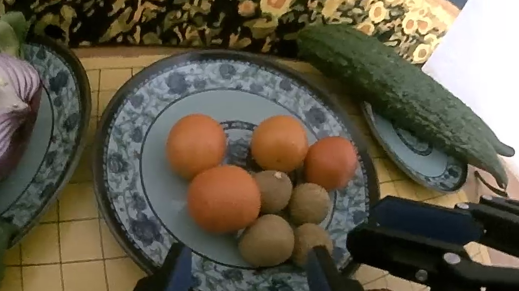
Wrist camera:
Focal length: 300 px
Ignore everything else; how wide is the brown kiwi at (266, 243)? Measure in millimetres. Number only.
27
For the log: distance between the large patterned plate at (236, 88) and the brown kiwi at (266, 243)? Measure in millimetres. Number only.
120
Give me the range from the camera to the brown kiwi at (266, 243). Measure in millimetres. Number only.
140
